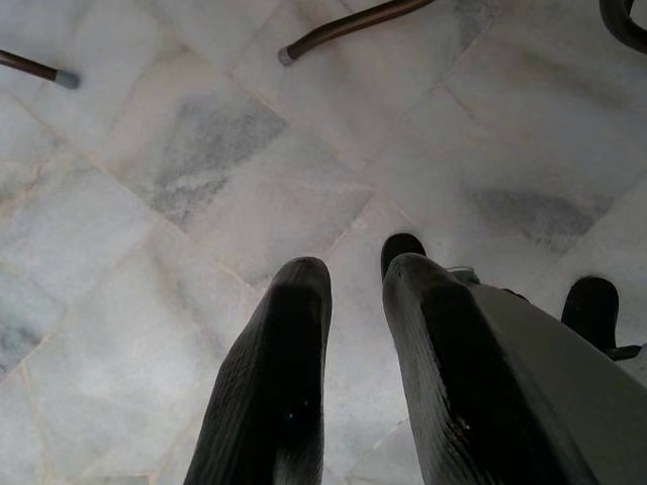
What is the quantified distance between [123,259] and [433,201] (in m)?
0.528

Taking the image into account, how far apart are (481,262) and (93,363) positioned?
674 millimetres

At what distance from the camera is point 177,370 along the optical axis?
69.2 cm

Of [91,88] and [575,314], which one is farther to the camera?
[91,88]

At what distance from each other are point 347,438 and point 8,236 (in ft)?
2.238

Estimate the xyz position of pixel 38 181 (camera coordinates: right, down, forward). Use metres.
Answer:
(-0.509, -0.106, 0.721)

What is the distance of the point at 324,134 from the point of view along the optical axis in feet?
2.199

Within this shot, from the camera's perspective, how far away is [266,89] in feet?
2.232

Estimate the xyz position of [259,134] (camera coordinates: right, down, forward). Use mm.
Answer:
(-113, -176, 681)

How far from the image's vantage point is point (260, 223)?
0.679 metres

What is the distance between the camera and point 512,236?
64.2 centimetres

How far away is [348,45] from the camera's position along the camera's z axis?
2.193 feet

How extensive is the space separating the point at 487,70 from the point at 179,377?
713 mm

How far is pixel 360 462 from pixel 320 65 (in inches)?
25.30

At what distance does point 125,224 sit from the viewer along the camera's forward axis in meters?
0.703

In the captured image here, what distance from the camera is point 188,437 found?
688 millimetres

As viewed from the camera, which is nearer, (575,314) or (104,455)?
(575,314)

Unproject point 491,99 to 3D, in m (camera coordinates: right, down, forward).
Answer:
(0.261, -0.225, 0.650)

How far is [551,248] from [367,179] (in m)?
0.305

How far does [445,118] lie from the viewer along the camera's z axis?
2.148 ft
